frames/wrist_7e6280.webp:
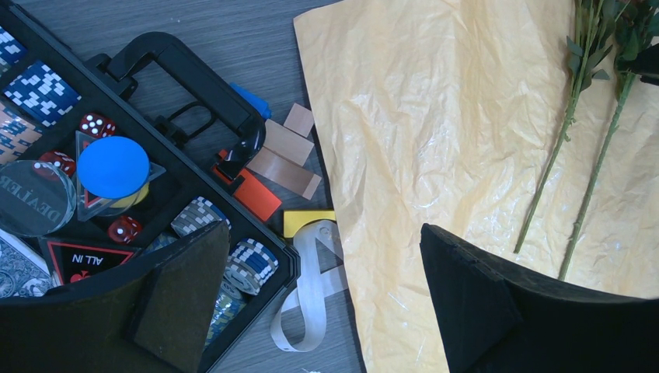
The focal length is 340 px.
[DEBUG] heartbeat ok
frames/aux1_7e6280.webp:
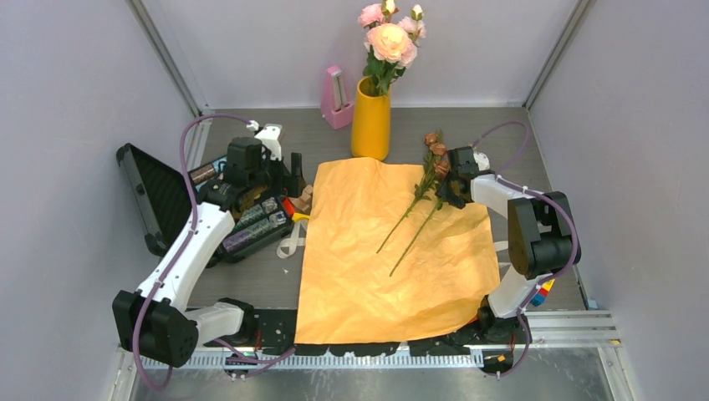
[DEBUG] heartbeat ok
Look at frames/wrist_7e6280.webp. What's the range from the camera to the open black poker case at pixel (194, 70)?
The camera is separated from the open black poker case at pixel (194, 70) by 11.1 inches.

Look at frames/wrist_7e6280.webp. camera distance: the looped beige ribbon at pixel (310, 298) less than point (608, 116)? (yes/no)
Yes

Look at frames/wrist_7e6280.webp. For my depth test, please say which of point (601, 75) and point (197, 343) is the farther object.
Comparing point (197, 343) and point (601, 75), the more distant object is point (601, 75).

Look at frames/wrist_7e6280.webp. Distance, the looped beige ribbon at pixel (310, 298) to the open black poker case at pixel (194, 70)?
The distance of the looped beige ribbon at pixel (310, 298) from the open black poker case at pixel (194, 70) is about 9.2 inches.

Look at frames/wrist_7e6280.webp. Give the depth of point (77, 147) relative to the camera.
The depth of point (77, 147) is 10.2 inches.

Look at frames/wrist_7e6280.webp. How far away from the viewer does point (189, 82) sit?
From the lens, point (189, 82) is about 11.1 inches away.

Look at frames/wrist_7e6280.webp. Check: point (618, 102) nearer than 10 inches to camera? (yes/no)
No

